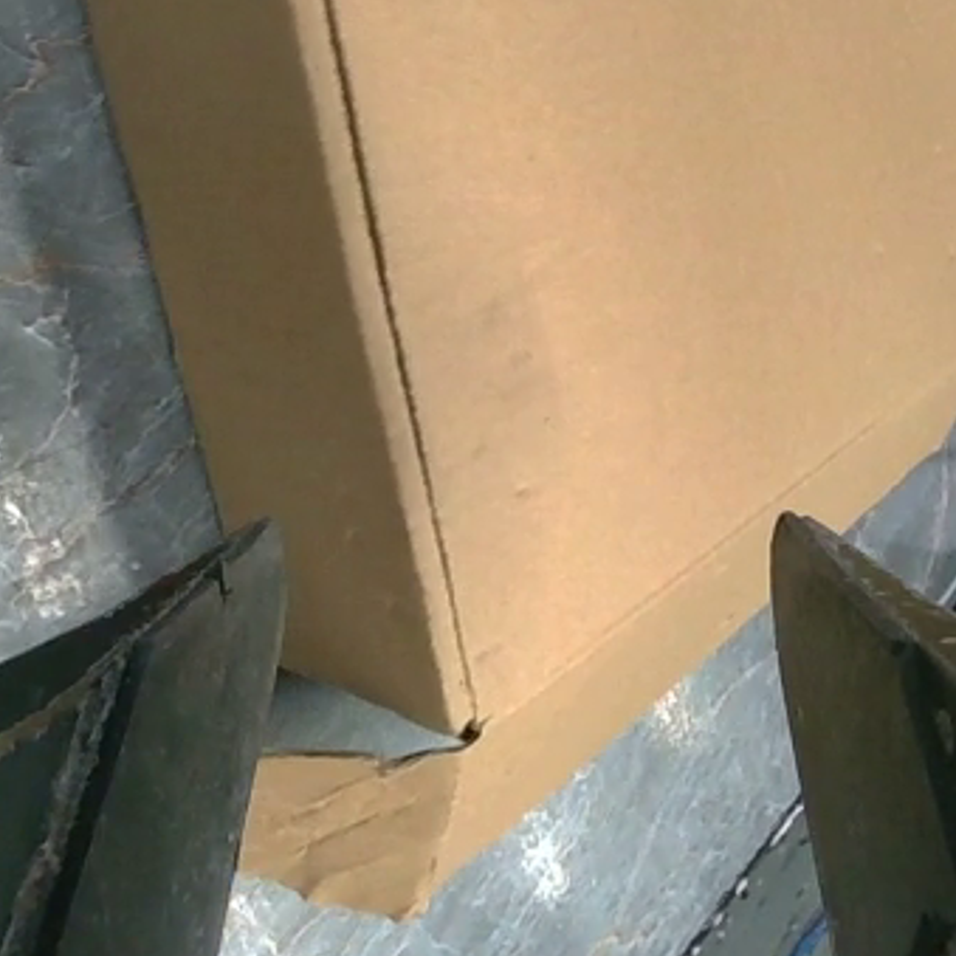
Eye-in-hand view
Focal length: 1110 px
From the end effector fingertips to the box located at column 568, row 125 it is 8 cm.
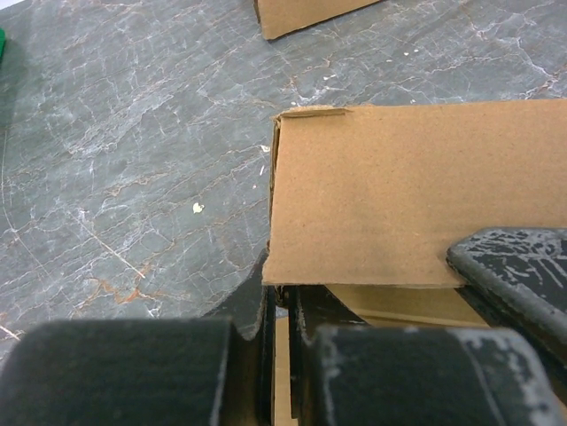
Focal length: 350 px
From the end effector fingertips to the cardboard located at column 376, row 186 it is 7 cm.
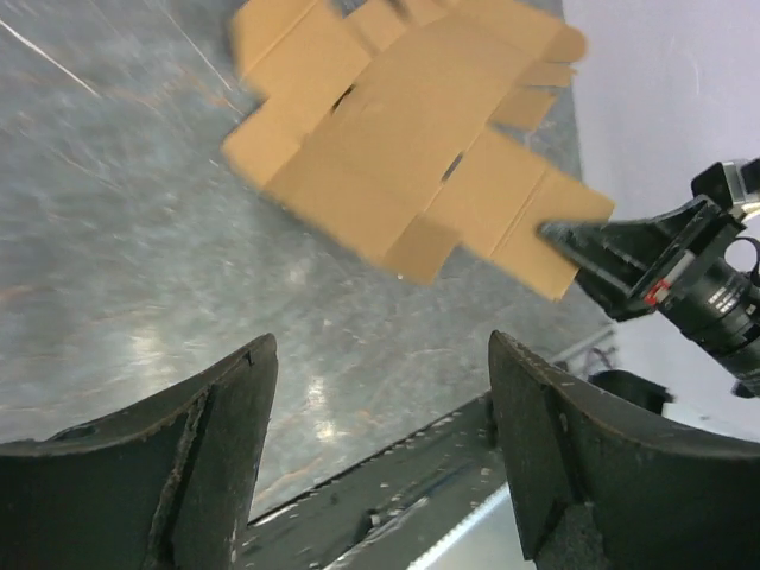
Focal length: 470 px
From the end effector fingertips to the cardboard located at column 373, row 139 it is 25 cm.
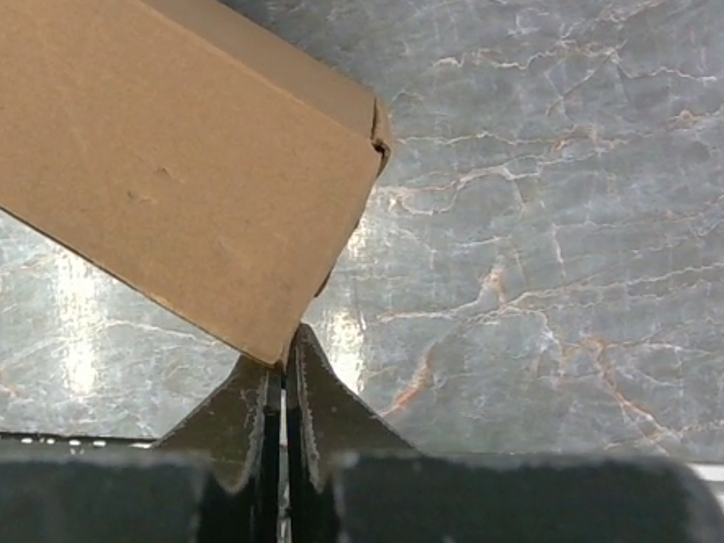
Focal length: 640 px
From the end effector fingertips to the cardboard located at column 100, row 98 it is 8 cm.
